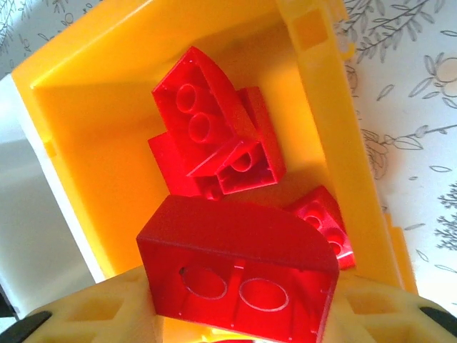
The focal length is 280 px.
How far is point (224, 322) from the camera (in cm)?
7.8
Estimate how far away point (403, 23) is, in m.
0.12
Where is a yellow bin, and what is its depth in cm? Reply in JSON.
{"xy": [84, 87], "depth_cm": 12.4}
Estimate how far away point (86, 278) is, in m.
0.23
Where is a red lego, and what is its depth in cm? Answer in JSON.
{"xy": [246, 268], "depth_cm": 6.9}
